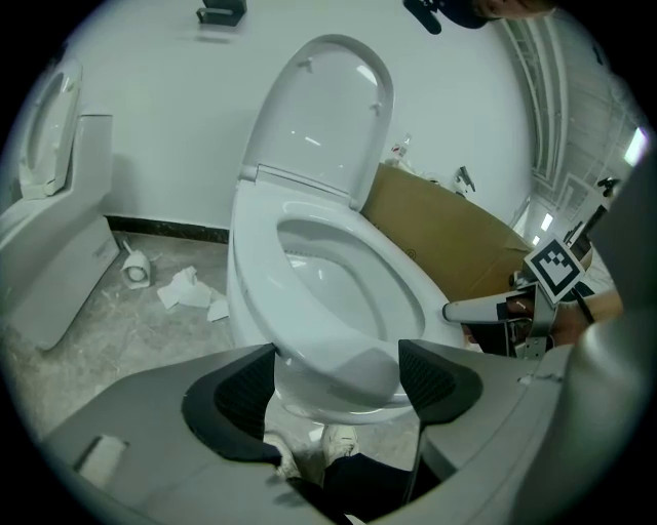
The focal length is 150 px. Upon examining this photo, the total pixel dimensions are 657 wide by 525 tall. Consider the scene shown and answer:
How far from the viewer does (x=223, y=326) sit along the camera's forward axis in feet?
1.469

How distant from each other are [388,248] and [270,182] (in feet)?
1.096

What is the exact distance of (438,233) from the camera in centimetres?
31.1

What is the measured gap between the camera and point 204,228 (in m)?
0.649

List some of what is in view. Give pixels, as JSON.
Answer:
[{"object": "seat", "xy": [406, 298]}]

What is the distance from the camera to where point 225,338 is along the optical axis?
1.385ft

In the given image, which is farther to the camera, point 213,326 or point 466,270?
point 213,326

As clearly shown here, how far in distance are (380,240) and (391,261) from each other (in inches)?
3.70

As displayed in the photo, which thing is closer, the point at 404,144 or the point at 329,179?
the point at 329,179

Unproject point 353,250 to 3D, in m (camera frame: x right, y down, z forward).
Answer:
(0.059, -0.032, 0.396)

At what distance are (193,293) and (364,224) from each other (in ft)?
2.097

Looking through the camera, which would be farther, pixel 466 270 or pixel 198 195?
pixel 198 195

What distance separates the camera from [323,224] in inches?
13.67

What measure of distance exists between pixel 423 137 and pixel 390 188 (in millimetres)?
625

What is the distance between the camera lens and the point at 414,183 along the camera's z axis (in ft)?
1.230

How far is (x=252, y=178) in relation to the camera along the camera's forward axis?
322mm

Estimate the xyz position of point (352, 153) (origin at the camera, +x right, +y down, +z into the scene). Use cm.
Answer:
(6.9, -34.8, 42.9)

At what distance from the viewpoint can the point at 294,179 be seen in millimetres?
374
